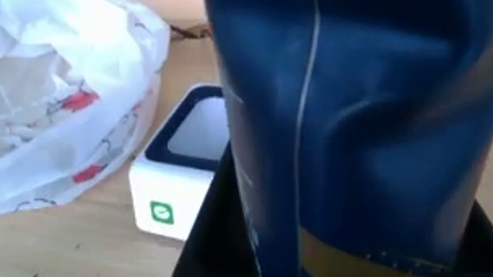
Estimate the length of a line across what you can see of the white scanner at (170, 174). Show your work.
Physical size ≈ 12.6 cm
Edge pixels: (146, 231), (210, 83)
Apparent size = √((210 - 146)² + (231 - 83)²) = 161 px
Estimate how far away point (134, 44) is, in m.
0.546
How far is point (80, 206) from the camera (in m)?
0.426
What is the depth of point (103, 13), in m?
0.585
